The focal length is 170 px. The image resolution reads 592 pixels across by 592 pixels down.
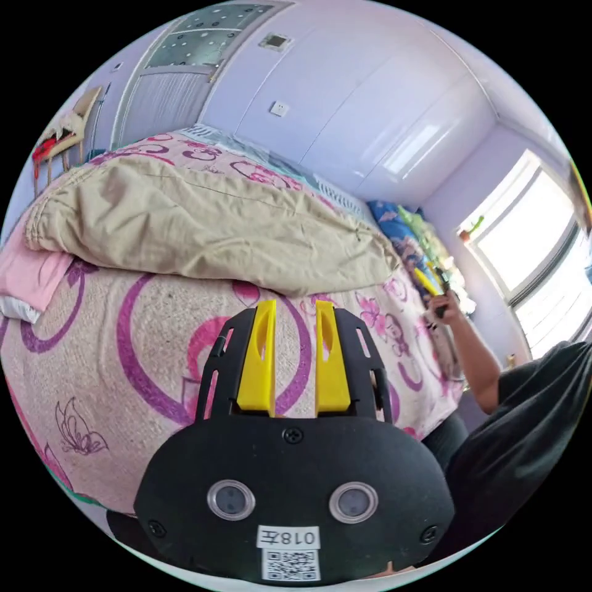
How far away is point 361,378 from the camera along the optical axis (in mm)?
69

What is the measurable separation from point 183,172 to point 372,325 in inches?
21.08

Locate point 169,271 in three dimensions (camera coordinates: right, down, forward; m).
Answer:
(-0.162, -0.037, 0.181)

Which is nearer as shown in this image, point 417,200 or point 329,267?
point 329,267

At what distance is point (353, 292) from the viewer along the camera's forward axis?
40.3 centimetres

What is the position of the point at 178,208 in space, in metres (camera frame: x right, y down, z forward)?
(-0.190, -0.148, 0.214)

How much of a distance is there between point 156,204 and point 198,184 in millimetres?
131

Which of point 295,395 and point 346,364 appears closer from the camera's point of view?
point 346,364

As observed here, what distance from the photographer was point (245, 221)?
1.084 feet

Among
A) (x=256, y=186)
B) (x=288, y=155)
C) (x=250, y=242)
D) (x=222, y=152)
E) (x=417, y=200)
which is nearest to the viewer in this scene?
(x=250, y=242)

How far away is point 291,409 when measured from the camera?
0.17 metres

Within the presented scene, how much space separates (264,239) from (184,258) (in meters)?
0.17

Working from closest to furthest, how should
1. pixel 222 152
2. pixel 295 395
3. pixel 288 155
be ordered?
pixel 295 395 → pixel 222 152 → pixel 288 155

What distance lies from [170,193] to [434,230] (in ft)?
6.03

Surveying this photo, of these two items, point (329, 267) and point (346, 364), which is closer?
point (346, 364)

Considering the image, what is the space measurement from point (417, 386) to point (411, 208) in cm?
174.2

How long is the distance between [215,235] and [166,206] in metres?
0.10

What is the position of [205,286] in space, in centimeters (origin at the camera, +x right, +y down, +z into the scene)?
(-11.9, -1.9, 20.5)

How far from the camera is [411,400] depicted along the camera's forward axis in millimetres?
280

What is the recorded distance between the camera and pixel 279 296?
268 millimetres

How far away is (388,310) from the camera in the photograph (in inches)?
18.30

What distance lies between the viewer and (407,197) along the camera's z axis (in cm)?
130.5

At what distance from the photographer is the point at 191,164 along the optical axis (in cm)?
35.8
